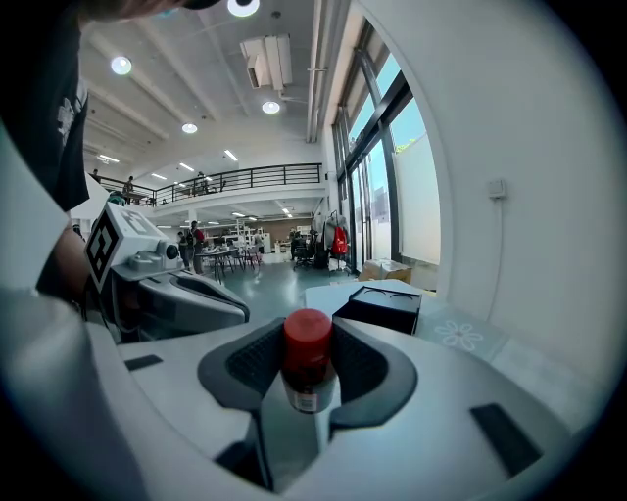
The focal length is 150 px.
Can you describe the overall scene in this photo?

A gripper is working at a table in a large, bright indoor space with a high ceiling and tall windows. Further back there are tables, equipment and a few people, with a railed upper level above them. A second gripper device and part of a person are at the left.

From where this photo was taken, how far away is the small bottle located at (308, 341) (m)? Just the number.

0.08

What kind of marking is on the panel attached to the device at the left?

It has a black and white square marker pattern, like a fiducial tag.

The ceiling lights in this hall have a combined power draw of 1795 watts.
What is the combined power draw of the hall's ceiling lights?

Their combined power draw is 1795 watts.

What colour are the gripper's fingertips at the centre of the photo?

They are black or dark grey.

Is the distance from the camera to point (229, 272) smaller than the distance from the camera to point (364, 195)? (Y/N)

N

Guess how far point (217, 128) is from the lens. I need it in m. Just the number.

4.12

